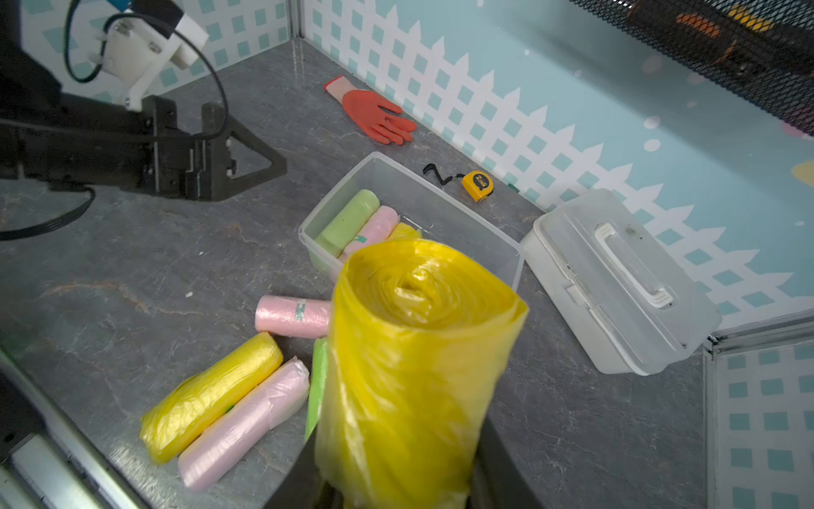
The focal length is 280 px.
> how wide would u say the yellow roll near (210, 393) is
(in cm)
About 5.3 centimetres across.
> Any idea how far the yellow roll near (210, 393) is from the green roll near (352, 218), in cm?
27.2 centimetres or so.
> When you look at this photo, can you tell me which of the two, the green roll near (352, 218) or the yellow roll near (210, 393), is positioned farther away from the camera that took it?
I'd go with the green roll.
